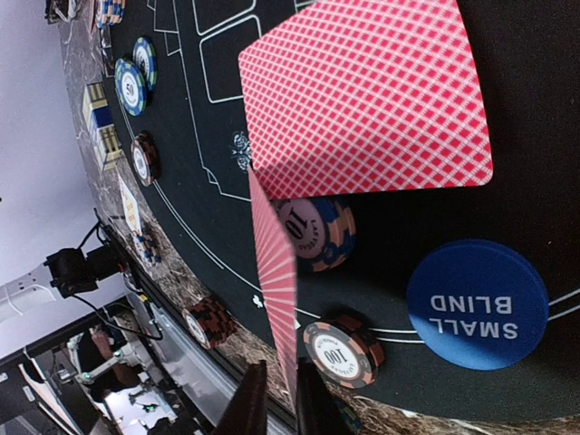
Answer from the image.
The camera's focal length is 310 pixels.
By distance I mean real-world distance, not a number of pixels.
| est. distance the spot at pixel <319, 222> to the spot at pixel <319, 318> | 6.2 cm. |
| more distant: the spot at pixel <179, 250> or the spot at pixel <446, 377> | The spot at pixel <179, 250>. |
| deeper object, the spot at pixel <108, 33> vs the spot at pixel <444, 182> | The spot at pixel <108, 33>. |
| the spot at pixel <319, 222> vs the spot at pixel <320, 314> farther | The spot at pixel <320, 314>. |
| the spot at pixel <319, 318> distance from viewpoint | 14.6 cm. |
| distance between the spot at pixel <320, 314> and the spot at pixel <108, 33> | 29.2 cm. |
